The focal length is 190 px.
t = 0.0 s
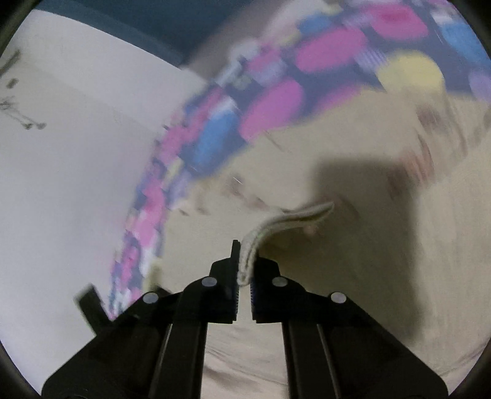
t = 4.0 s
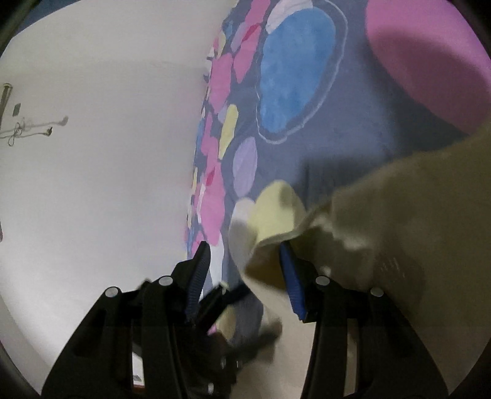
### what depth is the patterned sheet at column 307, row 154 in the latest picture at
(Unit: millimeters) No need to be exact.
roughly 126 mm

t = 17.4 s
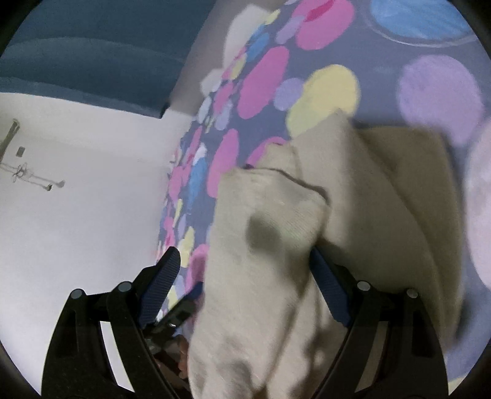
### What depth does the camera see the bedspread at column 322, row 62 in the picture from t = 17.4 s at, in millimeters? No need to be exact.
roughly 160 mm

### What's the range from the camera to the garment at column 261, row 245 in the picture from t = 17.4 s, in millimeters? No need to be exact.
roughly 152 mm

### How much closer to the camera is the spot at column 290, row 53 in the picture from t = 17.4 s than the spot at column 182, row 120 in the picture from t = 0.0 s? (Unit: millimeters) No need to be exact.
481 mm

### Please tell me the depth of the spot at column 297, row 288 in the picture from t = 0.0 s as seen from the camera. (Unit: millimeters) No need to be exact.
roughly 75 mm

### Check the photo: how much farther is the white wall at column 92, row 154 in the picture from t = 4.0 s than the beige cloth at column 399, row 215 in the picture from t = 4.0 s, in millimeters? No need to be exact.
roughly 634 mm

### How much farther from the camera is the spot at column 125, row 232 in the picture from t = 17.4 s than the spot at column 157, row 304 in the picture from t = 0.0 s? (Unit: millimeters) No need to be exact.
935 mm

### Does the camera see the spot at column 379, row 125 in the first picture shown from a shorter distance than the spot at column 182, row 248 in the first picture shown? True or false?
true

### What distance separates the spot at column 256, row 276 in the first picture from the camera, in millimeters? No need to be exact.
roughly 85 mm

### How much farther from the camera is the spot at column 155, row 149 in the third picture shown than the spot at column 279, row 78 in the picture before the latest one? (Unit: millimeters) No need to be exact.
874 mm

